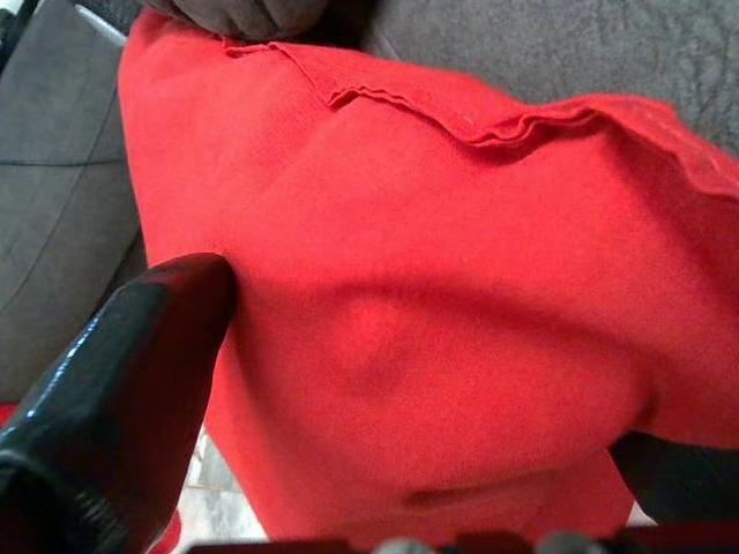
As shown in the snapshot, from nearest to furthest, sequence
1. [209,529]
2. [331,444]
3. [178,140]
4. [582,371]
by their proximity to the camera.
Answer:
[582,371]
[331,444]
[178,140]
[209,529]

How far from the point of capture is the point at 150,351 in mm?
63

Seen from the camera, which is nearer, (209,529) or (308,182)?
(308,182)

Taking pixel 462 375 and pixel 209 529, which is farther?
pixel 209 529

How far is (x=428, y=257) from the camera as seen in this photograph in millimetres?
71

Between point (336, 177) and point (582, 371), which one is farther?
point (336, 177)

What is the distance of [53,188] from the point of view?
734 mm

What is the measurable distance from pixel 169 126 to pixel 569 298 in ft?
0.474

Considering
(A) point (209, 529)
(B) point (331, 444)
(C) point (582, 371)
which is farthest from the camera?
(A) point (209, 529)

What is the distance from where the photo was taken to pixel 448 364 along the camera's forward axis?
0.074 meters

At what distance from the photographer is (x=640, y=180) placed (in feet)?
0.197

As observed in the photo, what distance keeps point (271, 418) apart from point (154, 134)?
11.9cm

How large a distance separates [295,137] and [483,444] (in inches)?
2.95

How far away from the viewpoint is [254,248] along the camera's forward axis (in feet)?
0.316

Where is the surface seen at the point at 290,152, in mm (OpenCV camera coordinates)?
(-18, -27, 105)

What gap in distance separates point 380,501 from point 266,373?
34 mm

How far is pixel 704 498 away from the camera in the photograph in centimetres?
6.3

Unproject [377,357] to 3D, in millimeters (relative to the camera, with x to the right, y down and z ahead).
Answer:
(1, 15, 79)

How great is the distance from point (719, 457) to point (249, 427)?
0.289 ft

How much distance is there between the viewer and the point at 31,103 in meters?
0.710

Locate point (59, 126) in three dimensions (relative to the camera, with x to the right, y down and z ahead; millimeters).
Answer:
(-479, -222, 714)

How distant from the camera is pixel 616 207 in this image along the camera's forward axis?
0.061 m

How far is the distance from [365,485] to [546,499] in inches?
1.30
